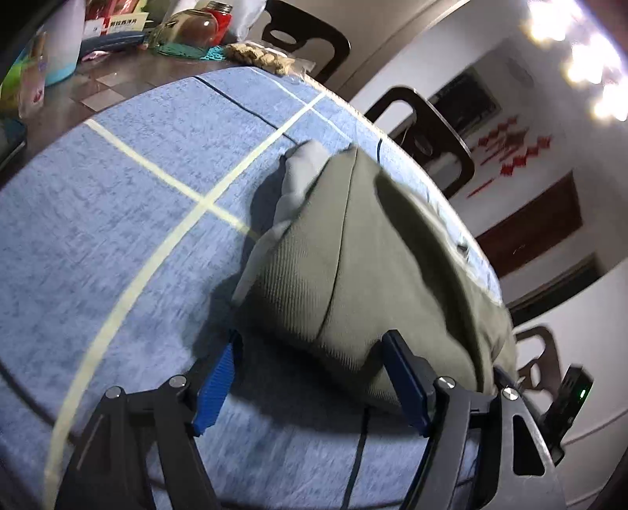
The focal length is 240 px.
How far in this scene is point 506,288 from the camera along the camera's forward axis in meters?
2.34

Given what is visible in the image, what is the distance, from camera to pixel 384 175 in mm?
244

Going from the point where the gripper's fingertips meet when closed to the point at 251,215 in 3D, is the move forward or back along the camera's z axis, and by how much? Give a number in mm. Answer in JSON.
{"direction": "forward", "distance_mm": 30}

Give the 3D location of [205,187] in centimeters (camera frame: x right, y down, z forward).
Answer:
(-7.1, -5.6, 14.7)

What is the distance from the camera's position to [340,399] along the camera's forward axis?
0.442ft

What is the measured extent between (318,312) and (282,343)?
40 millimetres

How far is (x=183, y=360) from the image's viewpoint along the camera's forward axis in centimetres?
9.5

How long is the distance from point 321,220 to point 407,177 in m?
0.40

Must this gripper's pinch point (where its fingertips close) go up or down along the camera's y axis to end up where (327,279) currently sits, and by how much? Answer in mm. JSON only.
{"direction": "up", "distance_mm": 30}

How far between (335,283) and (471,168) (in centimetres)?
79.3

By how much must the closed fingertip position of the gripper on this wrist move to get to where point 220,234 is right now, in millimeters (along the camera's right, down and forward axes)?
(-55, -56, 9)

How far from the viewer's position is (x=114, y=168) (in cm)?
10.7

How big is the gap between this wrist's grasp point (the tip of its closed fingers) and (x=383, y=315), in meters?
0.04

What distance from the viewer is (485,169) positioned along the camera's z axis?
2.17 meters

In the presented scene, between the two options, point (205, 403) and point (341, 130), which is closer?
point (205, 403)

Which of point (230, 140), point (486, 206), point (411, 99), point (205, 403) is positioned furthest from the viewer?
point (486, 206)

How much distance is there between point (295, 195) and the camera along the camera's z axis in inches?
5.92

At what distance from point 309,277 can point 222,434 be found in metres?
0.09

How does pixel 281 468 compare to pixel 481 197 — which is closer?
pixel 281 468

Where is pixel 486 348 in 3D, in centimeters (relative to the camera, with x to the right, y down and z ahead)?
(18.9, 8.4, 20.0)

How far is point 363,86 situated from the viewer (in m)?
0.81

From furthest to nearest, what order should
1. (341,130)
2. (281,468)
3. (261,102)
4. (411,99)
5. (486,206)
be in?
1. (486,206)
2. (411,99)
3. (341,130)
4. (261,102)
5. (281,468)

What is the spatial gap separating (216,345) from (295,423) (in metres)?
0.06

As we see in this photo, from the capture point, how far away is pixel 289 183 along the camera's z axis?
6.22 inches

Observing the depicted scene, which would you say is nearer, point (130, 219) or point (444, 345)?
point (130, 219)

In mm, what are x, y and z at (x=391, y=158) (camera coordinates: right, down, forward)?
(165, -228, 441)

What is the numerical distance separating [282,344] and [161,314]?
0.07 meters
